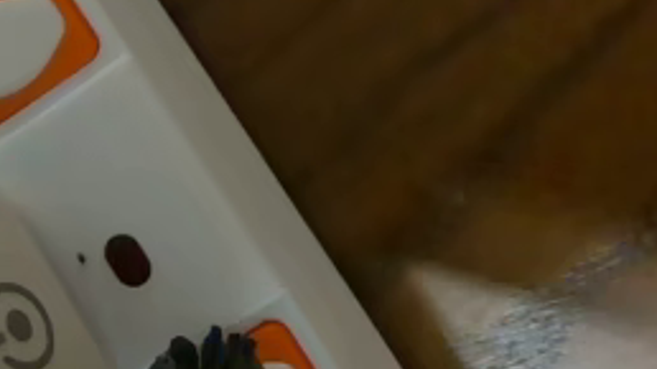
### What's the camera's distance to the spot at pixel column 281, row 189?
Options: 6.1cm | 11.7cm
11.7cm

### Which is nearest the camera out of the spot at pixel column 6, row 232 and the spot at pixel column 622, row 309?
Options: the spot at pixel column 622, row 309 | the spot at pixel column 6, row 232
the spot at pixel column 6, row 232

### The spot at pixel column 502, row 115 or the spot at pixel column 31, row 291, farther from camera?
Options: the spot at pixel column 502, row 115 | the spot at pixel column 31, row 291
the spot at pixel column 502, row 115

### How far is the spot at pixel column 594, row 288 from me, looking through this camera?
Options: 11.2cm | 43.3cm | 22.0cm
11.2cm

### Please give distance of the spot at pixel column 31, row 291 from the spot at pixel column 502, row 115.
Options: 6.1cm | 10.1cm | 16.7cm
6.1cm

